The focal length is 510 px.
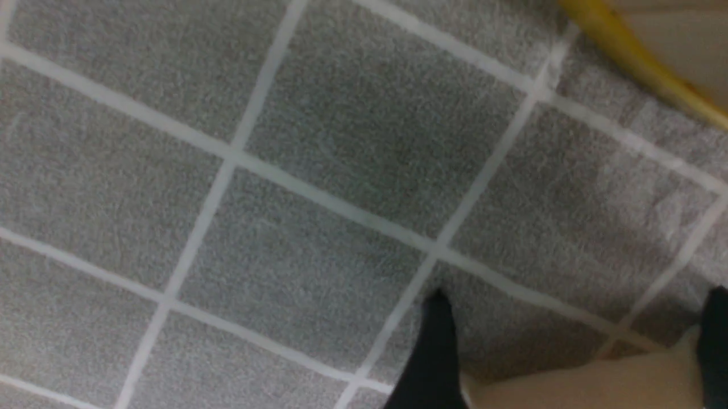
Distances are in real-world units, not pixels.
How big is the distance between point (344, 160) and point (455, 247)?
0.097 ft

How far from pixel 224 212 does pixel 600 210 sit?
0.076 m

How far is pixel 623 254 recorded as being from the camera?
10.8cm

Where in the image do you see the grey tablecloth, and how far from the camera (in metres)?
[318, 188], 0.104 metres

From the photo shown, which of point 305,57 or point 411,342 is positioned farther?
point 411,342

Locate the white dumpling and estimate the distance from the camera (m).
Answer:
(569,380), 0.117 m

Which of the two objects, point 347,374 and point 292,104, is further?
point 347,374

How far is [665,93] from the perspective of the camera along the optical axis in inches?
3.73

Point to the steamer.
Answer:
[642,63]

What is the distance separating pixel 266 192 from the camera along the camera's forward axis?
10.4cm

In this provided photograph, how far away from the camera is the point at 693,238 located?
0.106 m

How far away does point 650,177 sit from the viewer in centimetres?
10.2

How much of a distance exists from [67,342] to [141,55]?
68 millimetres

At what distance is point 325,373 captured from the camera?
0.120m

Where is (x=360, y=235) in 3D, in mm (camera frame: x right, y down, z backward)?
(-3, 5, -107)

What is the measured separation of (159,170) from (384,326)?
58 mm

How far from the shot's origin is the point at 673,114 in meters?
0.098

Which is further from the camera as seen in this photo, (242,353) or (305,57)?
(242,353)

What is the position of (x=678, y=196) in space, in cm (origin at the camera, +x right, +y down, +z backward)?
(6.0, -0.3, -10.3)

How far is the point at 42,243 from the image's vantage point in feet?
0.359
